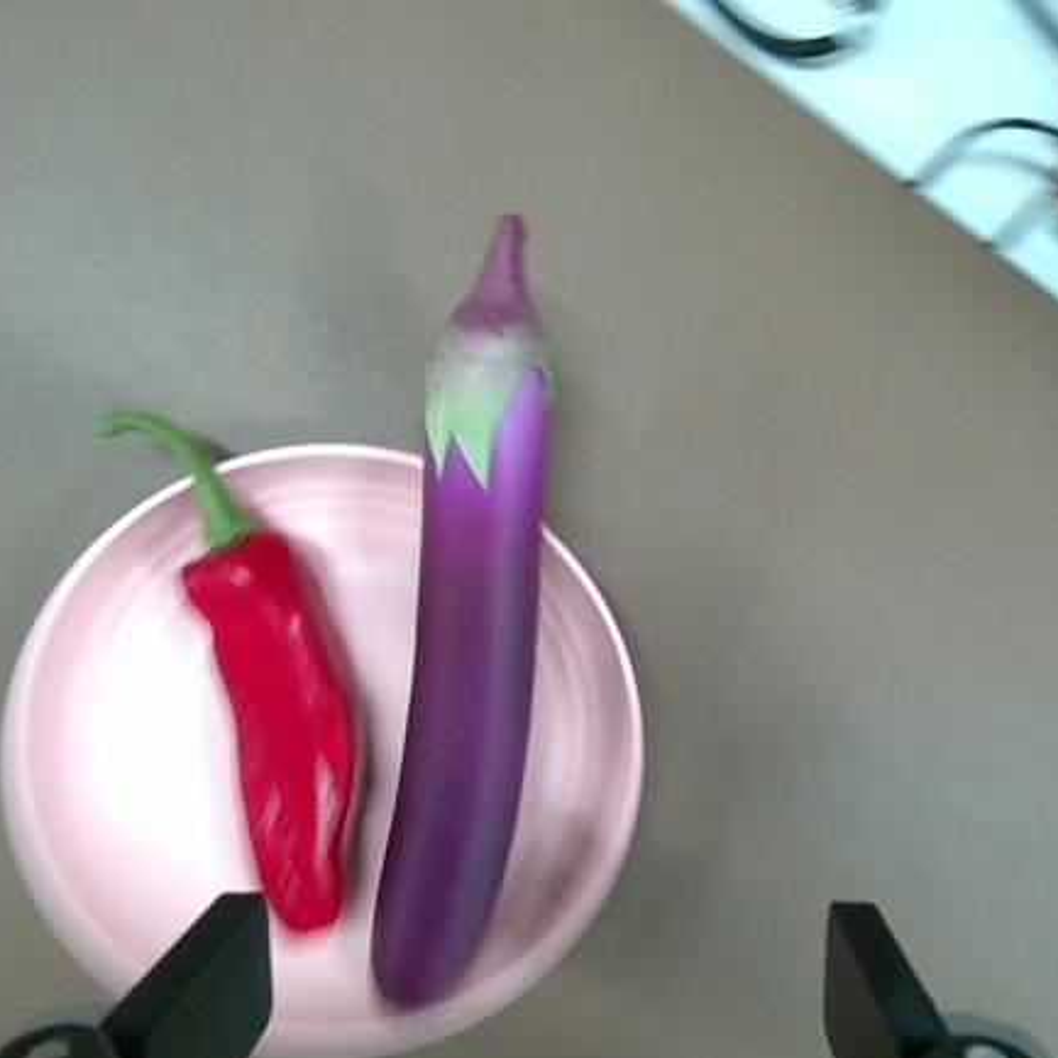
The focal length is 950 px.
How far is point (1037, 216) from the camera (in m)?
0.357
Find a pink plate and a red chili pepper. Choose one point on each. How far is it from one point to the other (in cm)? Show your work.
Pink plate: pixel (120, 768), depth ≈ 31.1 cm
Red chili pepper: pixel (250, 587), depth ≈ 28.2 cm
Gap in the image plane ≈ 8.0 cm
Depth gap = 31.1 − 28.2 = 2.9 cm
Distance = √(gap in the image plane² + depth gap²) = √(8.0² + 2.9²) = 8.5 cm
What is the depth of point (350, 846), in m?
0.326
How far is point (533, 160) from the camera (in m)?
0.327
